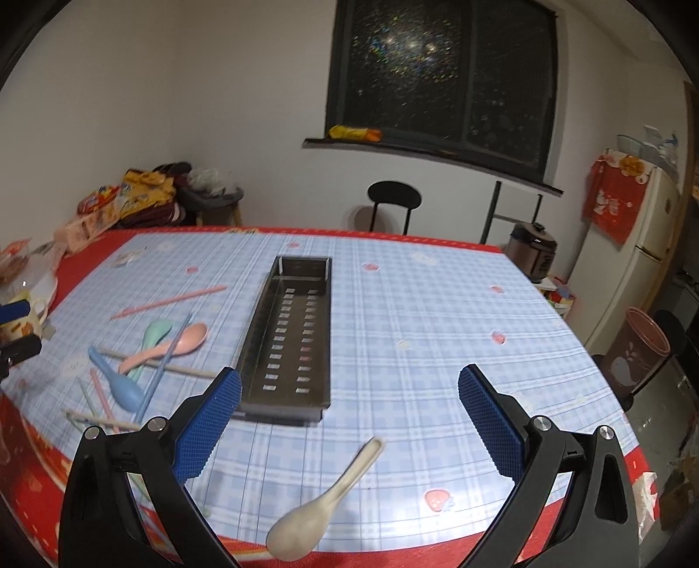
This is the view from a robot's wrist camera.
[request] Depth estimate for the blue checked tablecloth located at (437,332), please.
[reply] 376 mm.
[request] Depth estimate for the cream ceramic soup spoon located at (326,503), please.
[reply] 172 mm.
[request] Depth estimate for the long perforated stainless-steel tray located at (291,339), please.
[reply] 345 mm.
